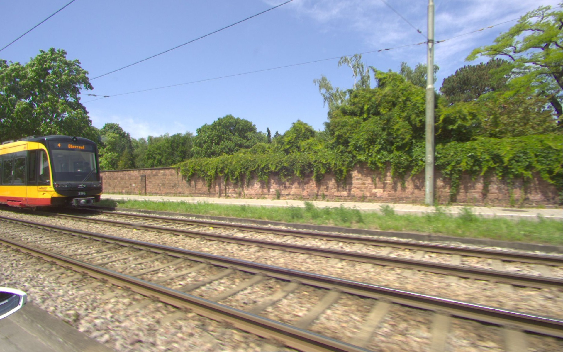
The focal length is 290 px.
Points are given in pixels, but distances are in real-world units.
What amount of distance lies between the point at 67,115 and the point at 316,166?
3270cm

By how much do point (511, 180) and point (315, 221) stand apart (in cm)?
835

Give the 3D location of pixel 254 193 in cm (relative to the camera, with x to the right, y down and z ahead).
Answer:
(-166, 72, 1745)

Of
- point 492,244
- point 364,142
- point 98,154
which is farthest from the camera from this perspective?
point 98,154

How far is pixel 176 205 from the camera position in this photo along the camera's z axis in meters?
12.9

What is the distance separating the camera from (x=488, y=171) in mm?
11622

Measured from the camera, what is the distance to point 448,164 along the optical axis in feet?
40.5

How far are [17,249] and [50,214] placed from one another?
8.22 metres

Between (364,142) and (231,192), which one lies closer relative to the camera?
(364,142)

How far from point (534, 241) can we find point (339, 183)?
9.14 meters

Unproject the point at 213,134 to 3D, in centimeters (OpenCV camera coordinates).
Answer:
(-1707, -1134, 7208)

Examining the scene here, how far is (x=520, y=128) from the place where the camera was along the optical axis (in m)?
11.7

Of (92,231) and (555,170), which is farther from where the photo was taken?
(555,170)

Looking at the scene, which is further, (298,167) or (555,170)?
(298,167)

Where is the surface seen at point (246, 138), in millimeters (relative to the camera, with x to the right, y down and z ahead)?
(-9237, -10853, 74957)

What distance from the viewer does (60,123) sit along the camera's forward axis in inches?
1270

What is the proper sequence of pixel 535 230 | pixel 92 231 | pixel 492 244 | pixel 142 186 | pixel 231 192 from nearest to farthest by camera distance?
pixel 492 244 < pixel 535 230 < pixel 92 231 < pixel 231 192 < pixel 142 186

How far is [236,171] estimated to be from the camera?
58.1 ft

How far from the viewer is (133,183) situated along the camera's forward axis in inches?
951

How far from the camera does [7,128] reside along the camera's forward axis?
30248 mm

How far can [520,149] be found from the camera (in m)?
11.0

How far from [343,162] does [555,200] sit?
320 inches

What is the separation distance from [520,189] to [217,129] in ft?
222
